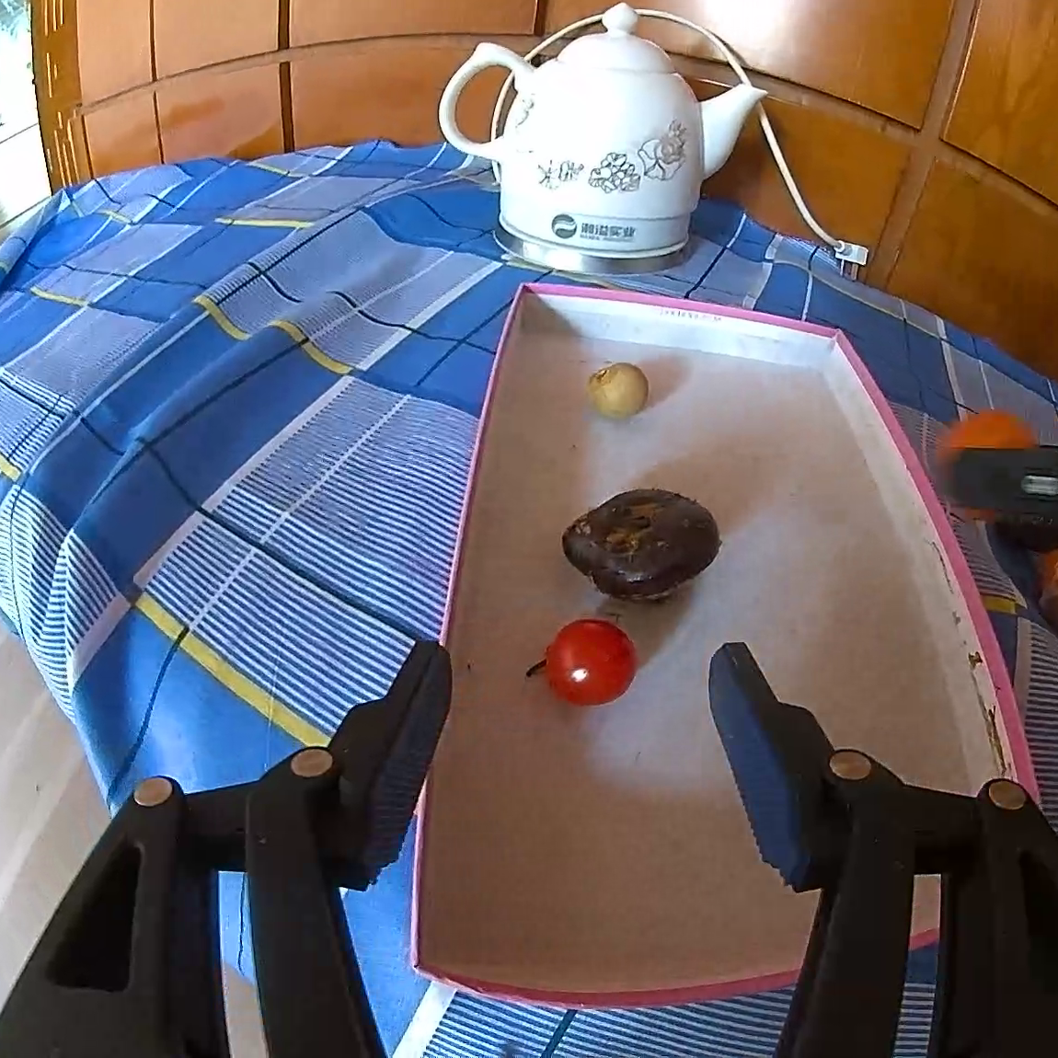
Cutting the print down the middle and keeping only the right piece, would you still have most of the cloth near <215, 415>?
no
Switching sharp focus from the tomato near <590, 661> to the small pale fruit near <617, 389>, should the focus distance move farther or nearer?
farther
